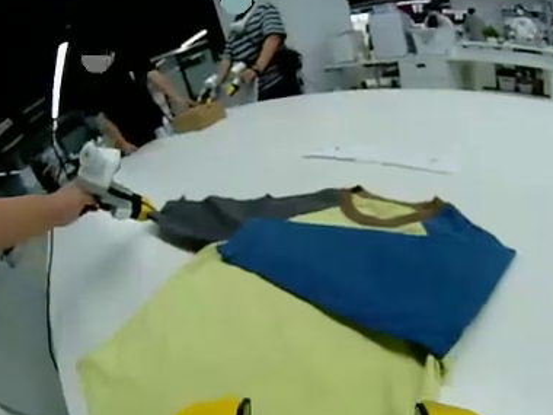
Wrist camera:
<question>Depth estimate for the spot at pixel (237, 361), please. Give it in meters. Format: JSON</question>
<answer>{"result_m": 0.225}</answer>
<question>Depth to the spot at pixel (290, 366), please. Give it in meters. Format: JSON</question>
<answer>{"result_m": 0.204}</answer>
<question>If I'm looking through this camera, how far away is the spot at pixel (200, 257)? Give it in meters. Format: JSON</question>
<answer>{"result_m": 0.383}</answer>
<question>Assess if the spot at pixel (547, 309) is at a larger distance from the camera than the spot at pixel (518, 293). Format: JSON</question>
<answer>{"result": false}</answer>
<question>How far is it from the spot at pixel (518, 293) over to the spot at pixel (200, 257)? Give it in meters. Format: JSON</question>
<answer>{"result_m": 0.357}</answer>
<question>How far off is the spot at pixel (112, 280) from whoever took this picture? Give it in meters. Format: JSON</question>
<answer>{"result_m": 0.451}</answer>
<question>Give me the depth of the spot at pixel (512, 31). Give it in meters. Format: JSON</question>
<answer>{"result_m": 3.020}</answer>
